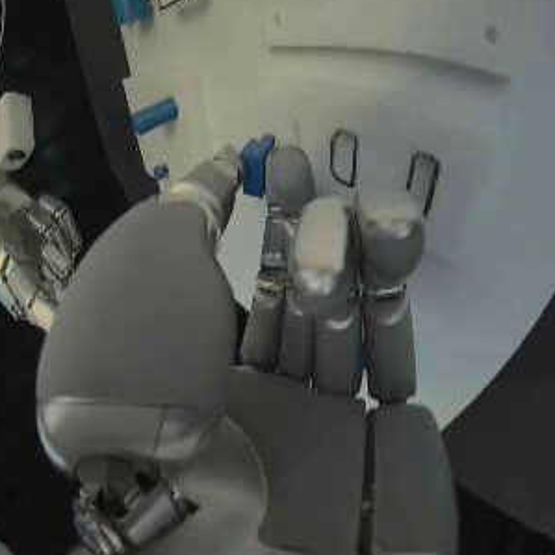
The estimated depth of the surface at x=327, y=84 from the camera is 10.2 centimetres.
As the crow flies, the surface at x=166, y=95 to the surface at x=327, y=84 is 15.4 centimetres.
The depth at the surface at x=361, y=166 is 11.4 centimetres.
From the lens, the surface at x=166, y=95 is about 18.1 centimetres away.
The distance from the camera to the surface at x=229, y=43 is 12.0 centimetres.
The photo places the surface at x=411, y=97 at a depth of 8.3 centimetres.
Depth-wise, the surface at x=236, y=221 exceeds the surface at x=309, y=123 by 9.3 centimetres.
